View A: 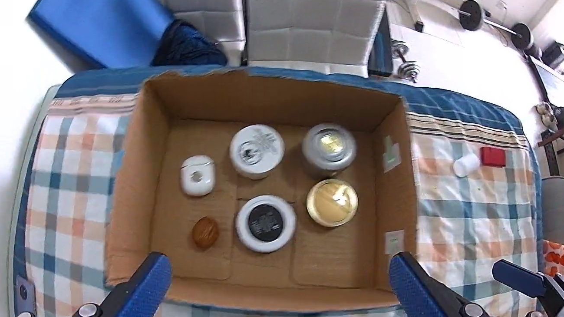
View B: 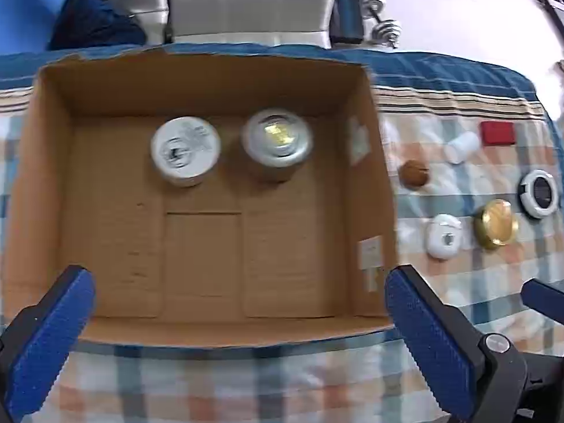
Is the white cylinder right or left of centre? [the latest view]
left
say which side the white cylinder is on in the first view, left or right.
right
